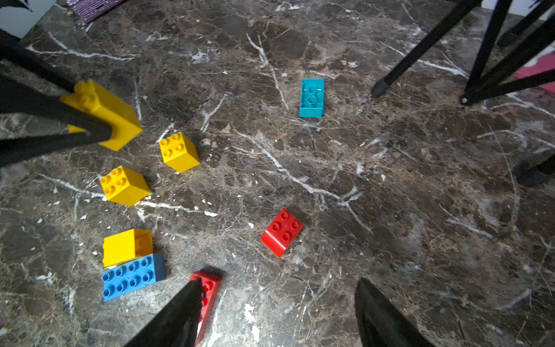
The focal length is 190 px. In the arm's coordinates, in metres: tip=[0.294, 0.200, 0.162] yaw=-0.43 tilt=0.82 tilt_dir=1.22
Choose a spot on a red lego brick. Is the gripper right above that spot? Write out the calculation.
Red lego brick: pixel (284, 229)
Going straight down, the gripper lands at: (286, 269)
Error right in the picture ≈ -0.001 m
Error up in the picture ≈ 0.041 m
Picture right, in the arm's axes = (cos(yaw), sin(yaw)) = (cos(-0.43), sin(-0.43)) = (0.909, -0.417)
Picture up, in the arm's axes = (-sin(yaw), cos(yaw)) = (0.417, 0.909)
Move = error right × picture right + error up × picture up = -0.001 × (0.909, -0.417) + 0.041 × (0.417, 0.909) = (0.016, 0.038) m
Target = tip + move = (0.294, 0.200) + (0.016, 0.038) = (0.310, 0.238) m
Distance to move = √(0.016² + 0.038²) = 0.041 m
Lined up (within 0.02 m)? 0.041 ≥ 0.02, so no
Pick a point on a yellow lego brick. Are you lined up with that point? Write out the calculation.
Yellow lego brick: pixel (91, 99)
Going straight down, the gripper lands at: (286, 269)
Error right in the picture ≈ -0.144 m
Error up in the picture ≈ 0.119 m
Picture right, in the arm's axes = (cos(yaw), sin(yaw)) = (cos(-0.43), sin(-0.43)) = (0.909, -0.417)
Picture up, in the arm's axes = (-sin(yaw), cos(yaw)) = (0.417, 0.909)
Move = error right × picture right + error up × picture up = -0.144 × (0.909, -0.417) + 0.119 × (0.417, 0.909) = (-0.081, 0.168) m
Target = tip + move = (0.294, 0.200) + (-0.081, 0.168) = (0.213, 0.368) m
Distance to move = √((-0.081)² + 0.168²) = 0.187 m
Lined up (within 0.02 m)? 0.187 ≥ 0.02, so no
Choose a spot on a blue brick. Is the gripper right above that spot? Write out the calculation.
Blue brick: pixel (143, 271)
Going straight down, the gripper lands at: (286, 269)
Error right in the picture ≈ -0.171 m
Error up in the picture ≈ -0.004 m
Picture right, in the arm's axes = (cos(yaw), sin(yaw)) = (cos(-0.43), sin(-0.43)) = (0.909, -0.417)
Picture up, in the arm's axes = (-sin(yaw), cos(yaw)) = (0.417, 0.909)
Move = error right × picture right + error up × picture up = -0.171 × (0.909, -0.417) + (-0.004) × (0.417, 0.909) = (-0.157, 0.068) m
Target = tip + move = (0.294, 0.200) + (-0.157, 0.068) = (0.137, 0.268) m
Distance to move = √((-0.157)² + 0.068²) = 0.171 m
Lined up (within 0.02 m)? 0.171 ≥ 0.02, so no
